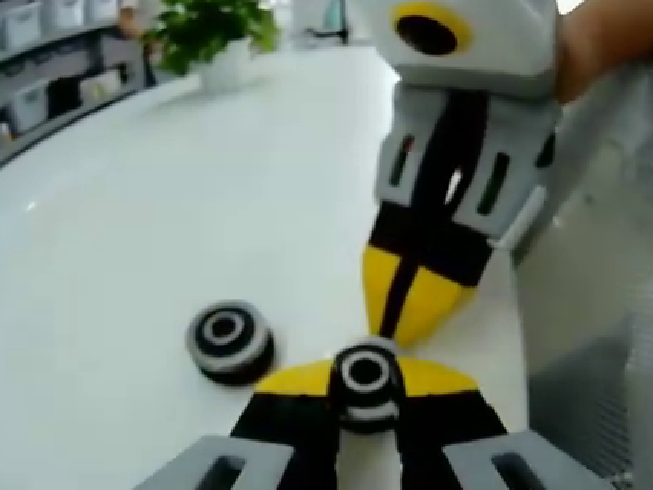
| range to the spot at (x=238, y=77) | 72.9 centimeters |
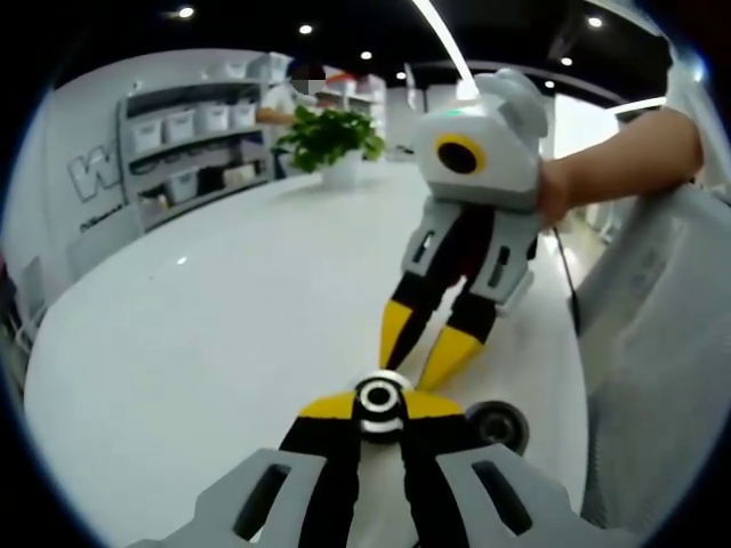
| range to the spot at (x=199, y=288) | 26.8 centimeters |
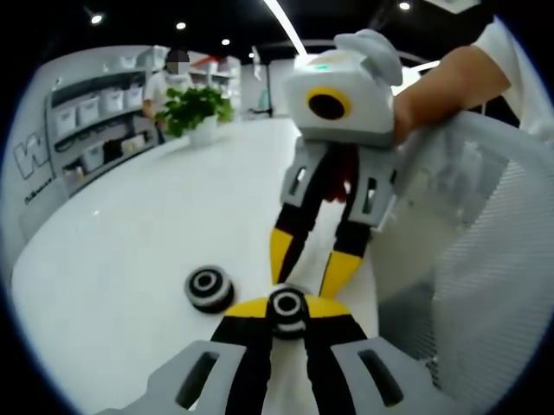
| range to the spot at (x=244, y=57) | 370.8 centimeters |
